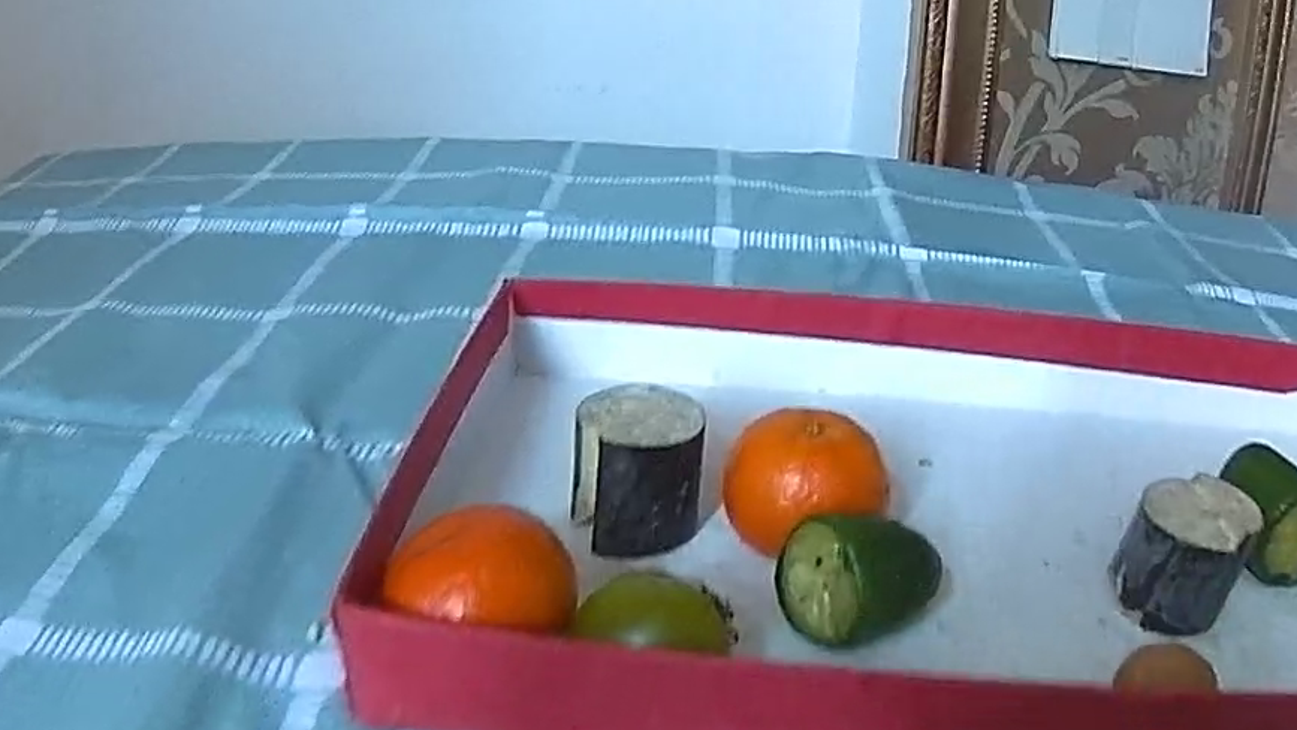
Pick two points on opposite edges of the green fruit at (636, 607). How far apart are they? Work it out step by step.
Physical span: about 3.2 cm
Edge pixels: (580, 602), (730, 617)
Span in pixels = sqrt((730 - 580)^2 + (617 - 602)^2) = 151 px
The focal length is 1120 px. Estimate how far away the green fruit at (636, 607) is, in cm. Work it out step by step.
Depth = focal length * physical span / span in pixels = 1120 * 3.2 / 151 = 23.7 cm
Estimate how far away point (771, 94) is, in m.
0.896
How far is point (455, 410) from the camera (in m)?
0.312
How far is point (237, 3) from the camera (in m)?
0.781
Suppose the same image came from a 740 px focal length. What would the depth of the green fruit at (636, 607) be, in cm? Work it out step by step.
Depth = focal length * physical span / span in pixels = 740 * 3.2 / 151 = 15.7 cm
